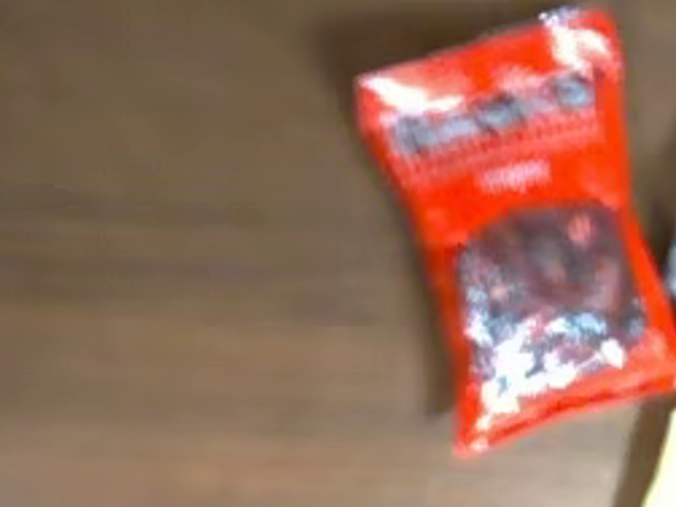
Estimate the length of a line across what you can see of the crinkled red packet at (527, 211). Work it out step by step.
True size: about 15.7 cm
Endpoints: (476, 44), (587, 405)
Size in the image = sqrt((587 - 476)^2 + (405 - 44)^2) = 378 px
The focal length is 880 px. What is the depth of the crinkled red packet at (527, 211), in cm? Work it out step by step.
Depth = focal length * true size / size in the image = 880 * 15.7 / 378 = 36.6 cm
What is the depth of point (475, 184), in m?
0.355
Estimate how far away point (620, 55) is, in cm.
39.6
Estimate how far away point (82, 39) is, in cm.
35.1
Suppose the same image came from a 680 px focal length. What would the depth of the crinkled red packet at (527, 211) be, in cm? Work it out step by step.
Depth = focal length * true size / size in the image = 680 * 15.7 / 378 = 28.2 cm
